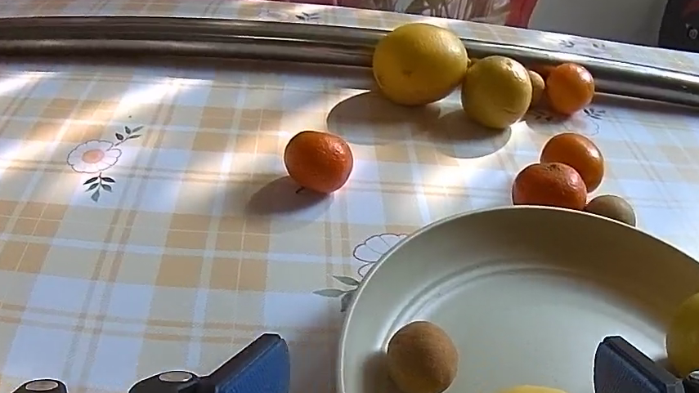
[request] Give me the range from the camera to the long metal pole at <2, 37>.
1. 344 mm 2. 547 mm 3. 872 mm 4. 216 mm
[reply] 1
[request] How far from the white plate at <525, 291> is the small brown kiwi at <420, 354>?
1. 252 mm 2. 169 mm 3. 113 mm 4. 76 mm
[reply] 4
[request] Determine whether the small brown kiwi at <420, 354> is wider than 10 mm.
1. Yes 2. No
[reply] 1
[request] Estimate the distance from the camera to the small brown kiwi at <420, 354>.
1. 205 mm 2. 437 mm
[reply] 1
